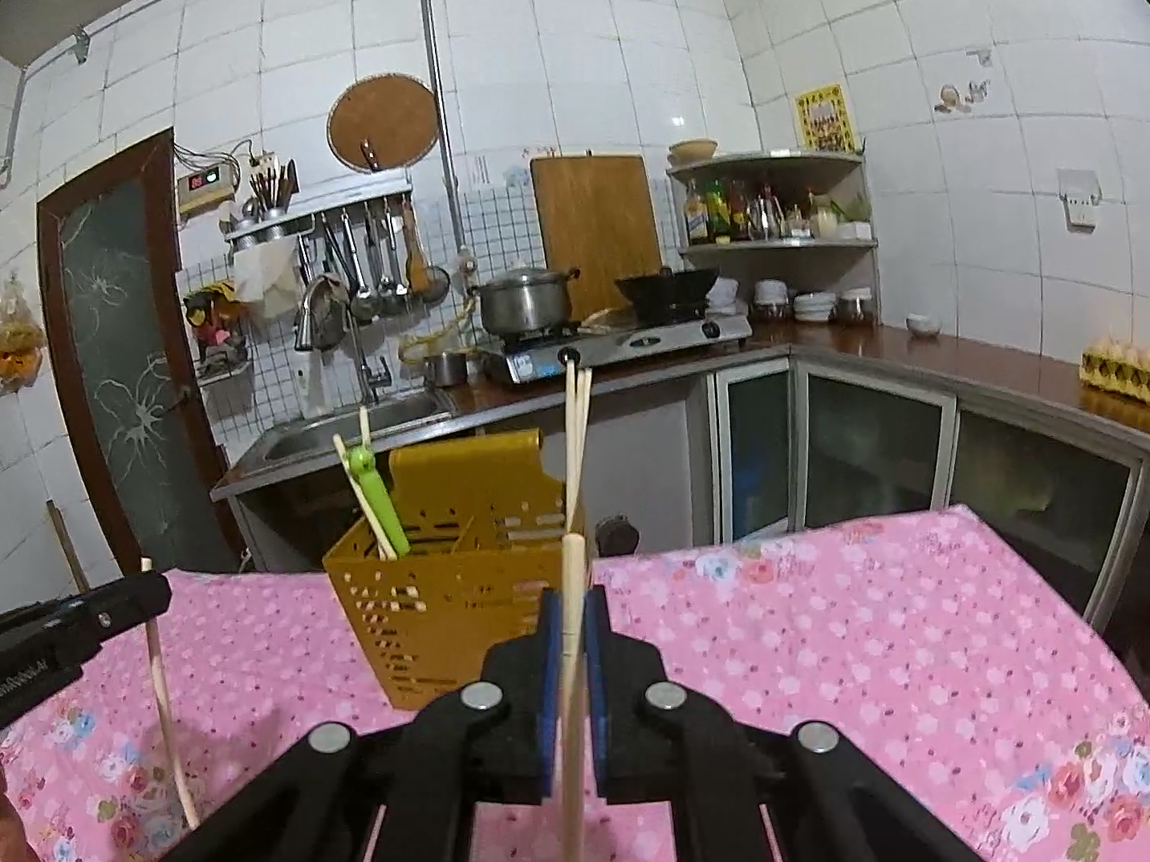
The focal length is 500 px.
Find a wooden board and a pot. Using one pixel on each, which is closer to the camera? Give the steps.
Wooden board: pixel (592, 200), depth: about 152.2 cm
Pot: pixel (526, 301), depth: about 121.1 cm
Comparison: 121.1 < 152.2
Closer to the camera: pot
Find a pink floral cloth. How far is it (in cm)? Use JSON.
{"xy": [913, 633], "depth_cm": 28.4}
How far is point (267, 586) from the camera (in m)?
0.491
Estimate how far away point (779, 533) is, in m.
1.525
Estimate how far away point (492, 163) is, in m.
1.388
